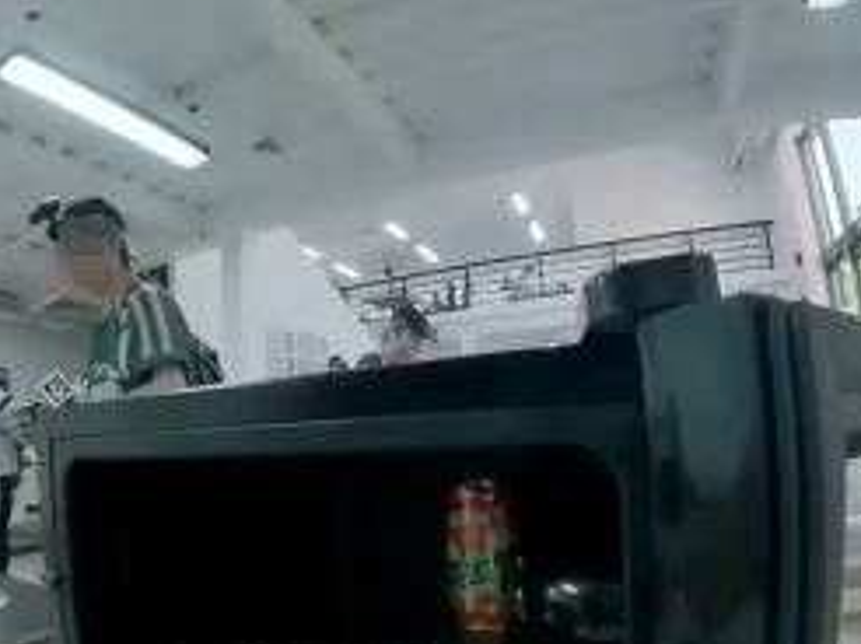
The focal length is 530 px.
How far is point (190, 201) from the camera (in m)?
3.958
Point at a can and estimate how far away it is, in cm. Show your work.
Position in the image: (470, 530)
Edge pixels: (464, 485), (481, 631)
Size in the image = sqrt((481 - 464)^2 + (631 - 485)^2) = 147 px
True size: about 10.8 cm
Distance = focal length * true size / size in the image = 530 * 10.8 / 147 = 38.9 cm
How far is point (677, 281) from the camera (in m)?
0.134
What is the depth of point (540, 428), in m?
0.190
